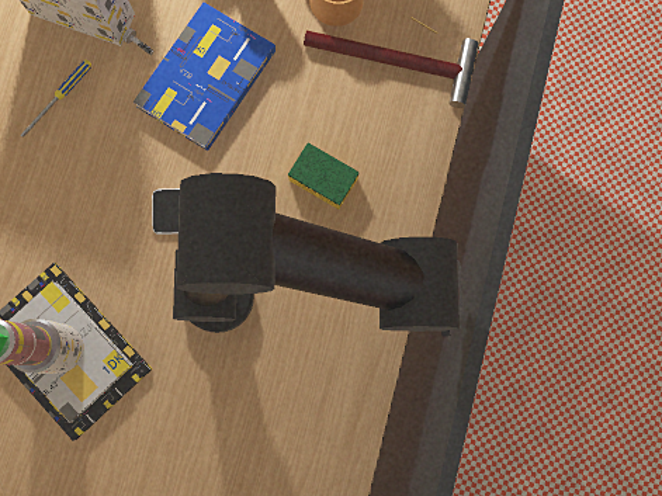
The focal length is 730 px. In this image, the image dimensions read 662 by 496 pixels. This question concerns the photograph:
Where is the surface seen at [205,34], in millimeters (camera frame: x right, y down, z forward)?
(-203, -347, 1189)

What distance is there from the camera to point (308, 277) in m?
0.670

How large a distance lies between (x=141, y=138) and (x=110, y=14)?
194 mm

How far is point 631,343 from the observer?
2.018 meters

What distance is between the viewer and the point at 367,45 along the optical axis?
1194 mm

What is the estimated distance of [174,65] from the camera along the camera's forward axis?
117.8 cm

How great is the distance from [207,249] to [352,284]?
160 millimetres

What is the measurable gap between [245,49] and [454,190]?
0.572m

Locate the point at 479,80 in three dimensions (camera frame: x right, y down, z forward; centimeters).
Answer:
(32.5, -36.5, 161.0)

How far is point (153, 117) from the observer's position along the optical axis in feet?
3.894

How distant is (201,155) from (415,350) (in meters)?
0.609

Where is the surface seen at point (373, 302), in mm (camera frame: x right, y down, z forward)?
(42, 55, 735)

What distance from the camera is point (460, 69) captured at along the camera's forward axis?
1.191 m

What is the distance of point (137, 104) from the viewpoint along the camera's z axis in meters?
1.178

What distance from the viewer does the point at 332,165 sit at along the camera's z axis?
1146 mm

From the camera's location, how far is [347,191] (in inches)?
44.90
